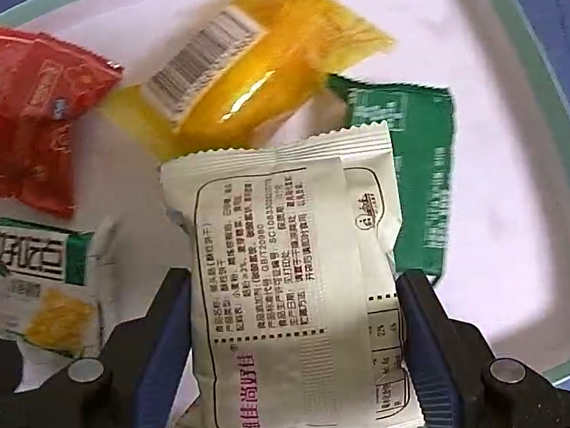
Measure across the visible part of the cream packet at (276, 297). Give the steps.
True size: about 4.9 cm
Edge pixels: (192, 306), (394, 285)
Size in pixels = sqrt((394 - 192)^2 + (306 - 285)^2) = 203 px
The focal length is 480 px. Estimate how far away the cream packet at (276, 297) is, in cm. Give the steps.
Distance from the camera = focal length * true size / size in pixels = 480 * 4.9 / 203 = 11.6 cm
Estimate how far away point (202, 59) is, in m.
0.172
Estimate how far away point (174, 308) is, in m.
0.102
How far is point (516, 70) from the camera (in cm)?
19.6
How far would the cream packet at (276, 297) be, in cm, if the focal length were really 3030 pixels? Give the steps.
Distance from the camera = focal length * true size / size in pixels = 3030 * 4.9 / 203 = 73.1 cm
